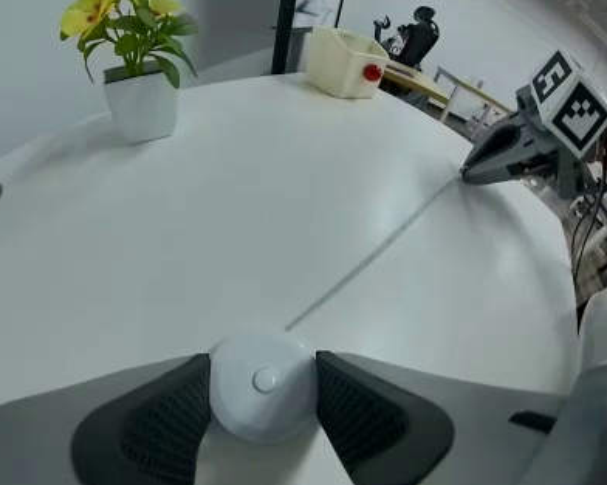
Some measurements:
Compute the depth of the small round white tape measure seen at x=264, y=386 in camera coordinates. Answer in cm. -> 8.4
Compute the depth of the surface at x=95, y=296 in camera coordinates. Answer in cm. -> 10.1
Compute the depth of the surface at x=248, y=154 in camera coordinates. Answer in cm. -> 21.2
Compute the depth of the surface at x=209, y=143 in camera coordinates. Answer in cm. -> 20.9
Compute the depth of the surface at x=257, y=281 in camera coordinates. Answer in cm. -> 13.7
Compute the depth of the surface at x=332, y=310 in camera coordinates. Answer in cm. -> 13.9
